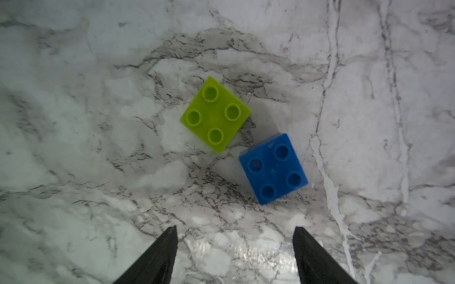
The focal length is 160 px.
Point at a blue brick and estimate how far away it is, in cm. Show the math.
Position in the image: (273, 168)
Endpoints: (261, 144), (285, 195)
Span in the image = sqrt((285 - 261)**2 + (195 - 144)**2) = 56 px
Real span ~ 3.1 cm
Distance from the camera = focal length * real span / span in the image = 160 * 3.1 / 56 = 8.9 cm
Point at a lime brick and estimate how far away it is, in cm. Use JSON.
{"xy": [215, 114], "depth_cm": 9.3}
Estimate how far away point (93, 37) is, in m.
0.111
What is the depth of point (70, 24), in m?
0.111
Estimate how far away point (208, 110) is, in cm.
9.3
